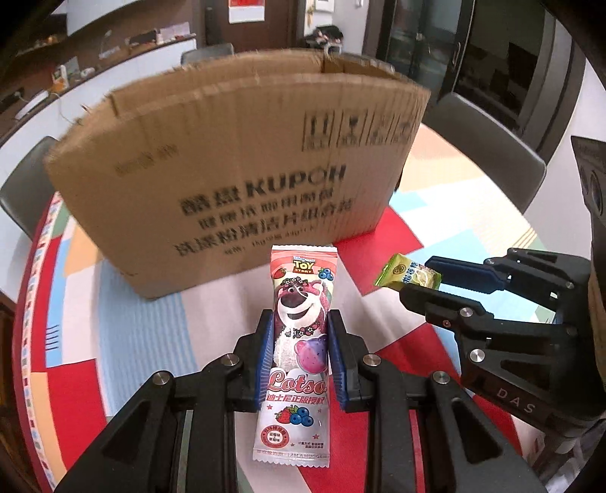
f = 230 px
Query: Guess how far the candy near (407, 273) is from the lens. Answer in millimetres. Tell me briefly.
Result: The camera is separated from the candy near (407, 273) by 122 mm.
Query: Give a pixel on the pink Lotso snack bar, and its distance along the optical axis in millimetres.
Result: (297, 341), 106 mm
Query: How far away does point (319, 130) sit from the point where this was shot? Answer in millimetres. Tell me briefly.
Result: Along the camera's viewing axis, point (319, 130) is 126 mm out.
